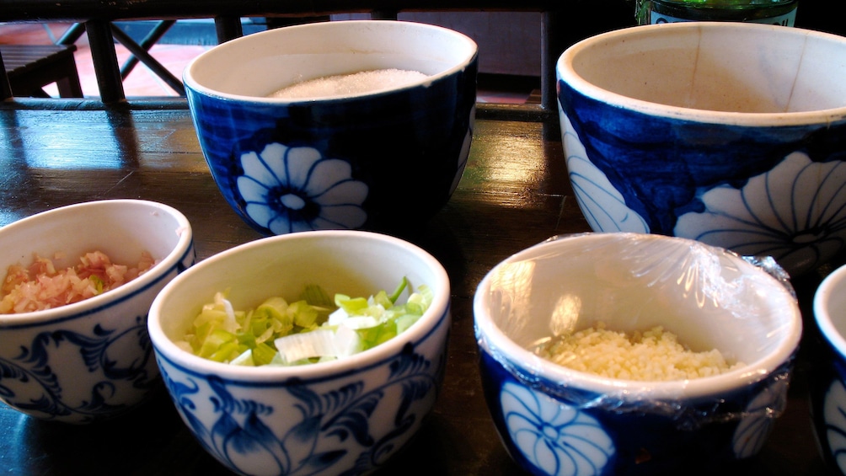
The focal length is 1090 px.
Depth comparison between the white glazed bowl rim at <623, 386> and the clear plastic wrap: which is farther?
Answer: The clear plastic wrap.
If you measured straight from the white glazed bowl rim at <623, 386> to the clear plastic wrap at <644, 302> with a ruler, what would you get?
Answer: 96 mm.
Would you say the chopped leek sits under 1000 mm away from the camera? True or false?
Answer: True.
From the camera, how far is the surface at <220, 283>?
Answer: 446 mm.
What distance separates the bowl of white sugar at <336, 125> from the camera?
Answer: 484 mm.
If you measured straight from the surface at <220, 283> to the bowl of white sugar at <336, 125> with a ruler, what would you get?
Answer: 90 mm.
